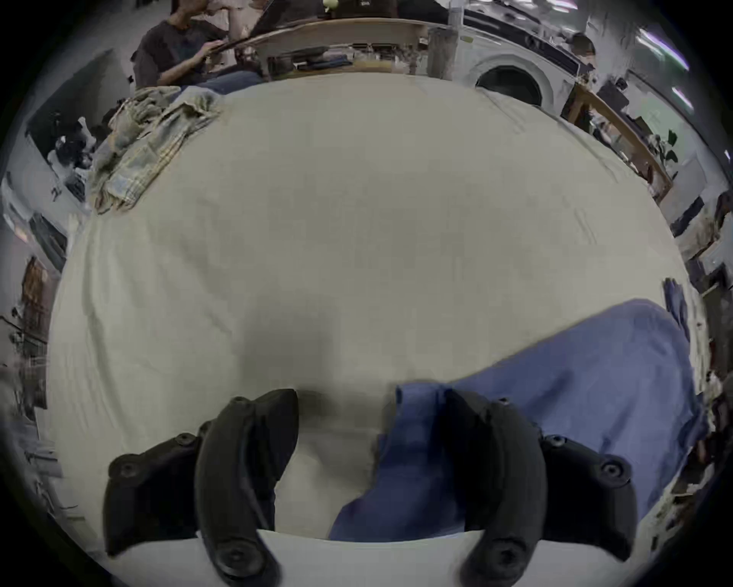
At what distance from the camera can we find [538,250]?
109mm

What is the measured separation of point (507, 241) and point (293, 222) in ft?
0.429

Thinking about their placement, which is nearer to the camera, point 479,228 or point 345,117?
point 479,228

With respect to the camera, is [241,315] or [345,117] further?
[345,117]

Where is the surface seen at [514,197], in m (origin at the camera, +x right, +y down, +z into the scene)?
(0.108, -0.071, 0.125)

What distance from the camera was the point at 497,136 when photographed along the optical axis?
0.518ft

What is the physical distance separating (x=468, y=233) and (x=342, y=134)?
140 millimetres

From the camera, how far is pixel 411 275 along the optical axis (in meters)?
0.107

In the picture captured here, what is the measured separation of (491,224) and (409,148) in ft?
0.294

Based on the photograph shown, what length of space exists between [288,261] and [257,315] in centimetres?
3.3

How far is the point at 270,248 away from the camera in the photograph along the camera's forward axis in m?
0.117

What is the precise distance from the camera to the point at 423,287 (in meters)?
0.105

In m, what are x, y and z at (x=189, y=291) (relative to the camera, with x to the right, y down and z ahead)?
(-0.114, -0.002, 0.110)

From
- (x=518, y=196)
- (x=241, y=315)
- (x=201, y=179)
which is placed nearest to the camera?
(x=241, y=315)

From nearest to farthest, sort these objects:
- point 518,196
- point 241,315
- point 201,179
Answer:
1. point 241,315
2. point 518,196
3. point 201,179

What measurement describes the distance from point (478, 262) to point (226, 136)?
30.6cm

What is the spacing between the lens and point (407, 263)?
10.9 cm

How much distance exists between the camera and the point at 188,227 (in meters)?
0.131

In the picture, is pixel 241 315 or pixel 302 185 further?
pixel 302 185

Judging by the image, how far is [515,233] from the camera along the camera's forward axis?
0.372ft

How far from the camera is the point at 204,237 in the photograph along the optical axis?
125 millimetres

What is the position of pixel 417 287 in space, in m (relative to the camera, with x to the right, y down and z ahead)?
(0.025, -0.003, 0.106)

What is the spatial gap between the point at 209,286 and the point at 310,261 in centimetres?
6.7
